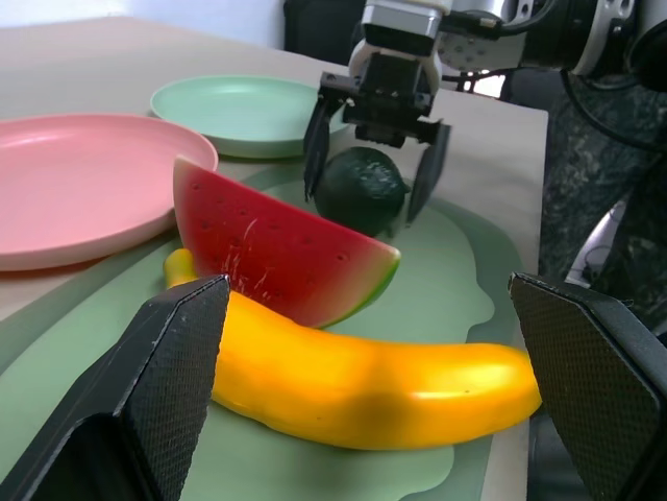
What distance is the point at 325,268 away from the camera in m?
0.181

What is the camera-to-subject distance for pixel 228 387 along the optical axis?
150mm

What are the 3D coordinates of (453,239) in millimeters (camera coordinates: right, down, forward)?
(82, -9, 283)

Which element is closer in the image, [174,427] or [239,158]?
[174,427]

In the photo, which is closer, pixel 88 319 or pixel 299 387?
pixel 299 387

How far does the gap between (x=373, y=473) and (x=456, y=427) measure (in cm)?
3.5

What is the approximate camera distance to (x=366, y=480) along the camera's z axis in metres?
0.146

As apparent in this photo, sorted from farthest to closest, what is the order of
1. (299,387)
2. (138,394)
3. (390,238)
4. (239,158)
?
(239,158), (390,238), (299,387), (138,394)

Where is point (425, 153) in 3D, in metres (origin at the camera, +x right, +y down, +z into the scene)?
(0.061, -0.066, 0.274)

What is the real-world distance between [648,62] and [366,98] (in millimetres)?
180

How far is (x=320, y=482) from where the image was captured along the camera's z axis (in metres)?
0.144

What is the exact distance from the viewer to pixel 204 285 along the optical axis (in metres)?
0.088

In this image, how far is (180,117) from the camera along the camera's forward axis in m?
0.397

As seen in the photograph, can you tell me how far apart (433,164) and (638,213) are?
823mm

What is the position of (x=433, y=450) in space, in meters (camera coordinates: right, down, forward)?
(0.038, 0.077, 0.158)

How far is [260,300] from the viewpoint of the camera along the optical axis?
19.9cm

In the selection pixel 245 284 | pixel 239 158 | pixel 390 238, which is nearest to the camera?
pixel 245 284

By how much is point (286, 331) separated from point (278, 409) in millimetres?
29

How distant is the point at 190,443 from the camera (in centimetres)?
7.4

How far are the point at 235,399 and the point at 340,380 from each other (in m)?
0.040

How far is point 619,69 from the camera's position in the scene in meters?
0.280

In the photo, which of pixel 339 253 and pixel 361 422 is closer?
pixel 361 422

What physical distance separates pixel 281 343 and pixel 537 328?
0.093 meters
